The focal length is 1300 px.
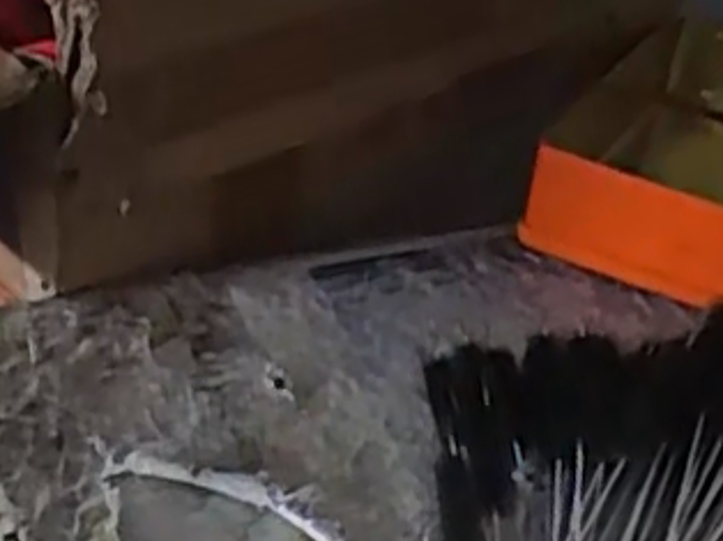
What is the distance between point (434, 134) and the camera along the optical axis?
2.574 ft

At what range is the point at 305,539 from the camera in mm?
544

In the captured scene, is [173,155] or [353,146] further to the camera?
[353,146]

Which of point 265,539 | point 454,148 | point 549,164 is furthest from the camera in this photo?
point 454,148

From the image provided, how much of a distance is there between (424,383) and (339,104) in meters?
0.159

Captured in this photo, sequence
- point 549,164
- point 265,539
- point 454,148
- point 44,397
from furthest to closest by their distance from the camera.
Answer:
point 454,148 → point 549,164 → point 44,397 → point 265,539

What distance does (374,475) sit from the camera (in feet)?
1.927

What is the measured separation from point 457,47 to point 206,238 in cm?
17.1

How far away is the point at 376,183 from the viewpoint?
784mm

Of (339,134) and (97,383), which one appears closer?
(97,383)

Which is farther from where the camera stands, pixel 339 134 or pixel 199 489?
pixel 339 134

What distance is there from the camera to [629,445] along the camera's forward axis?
56.7cm

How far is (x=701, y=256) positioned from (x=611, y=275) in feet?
0.160

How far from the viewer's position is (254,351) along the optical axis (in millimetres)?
641

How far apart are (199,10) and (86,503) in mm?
222

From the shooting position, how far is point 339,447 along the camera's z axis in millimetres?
602

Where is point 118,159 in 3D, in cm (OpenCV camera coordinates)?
(-11.4, -5.2, 61.1)

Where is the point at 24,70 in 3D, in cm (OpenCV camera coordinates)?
(-15.0, -8.9, 57.7)

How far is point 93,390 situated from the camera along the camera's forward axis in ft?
1.992

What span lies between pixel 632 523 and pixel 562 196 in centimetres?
23.6

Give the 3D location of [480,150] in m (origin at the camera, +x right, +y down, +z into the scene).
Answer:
(0.073, -0.074, 0.819)

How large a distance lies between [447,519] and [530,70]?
32.0 cm

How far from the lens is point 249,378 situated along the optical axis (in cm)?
62.6
